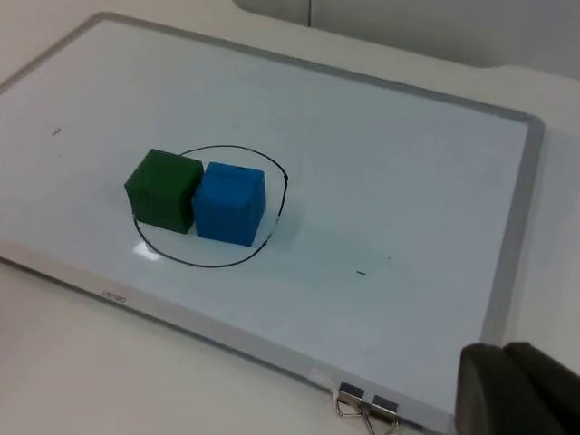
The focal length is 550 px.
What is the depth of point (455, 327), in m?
0.442
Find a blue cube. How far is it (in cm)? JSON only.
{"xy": [230, 194], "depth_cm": 46.1}
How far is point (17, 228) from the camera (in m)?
0.503
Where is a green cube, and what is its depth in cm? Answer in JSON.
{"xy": [161, 186], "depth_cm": 46.8}
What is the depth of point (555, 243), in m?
0.508
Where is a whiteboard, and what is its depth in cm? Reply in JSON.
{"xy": [383, 271], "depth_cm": 47.6}
